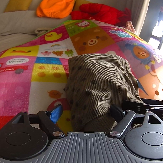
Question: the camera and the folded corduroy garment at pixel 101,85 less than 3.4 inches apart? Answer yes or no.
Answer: no

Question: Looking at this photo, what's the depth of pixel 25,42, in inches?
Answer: roughly 21.4 inches

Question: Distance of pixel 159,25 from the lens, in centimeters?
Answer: roughly 156.3 centimeters

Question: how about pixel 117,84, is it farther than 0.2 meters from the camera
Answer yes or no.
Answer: no

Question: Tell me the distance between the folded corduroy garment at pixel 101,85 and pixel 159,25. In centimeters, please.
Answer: roughly 280.2 centimeters

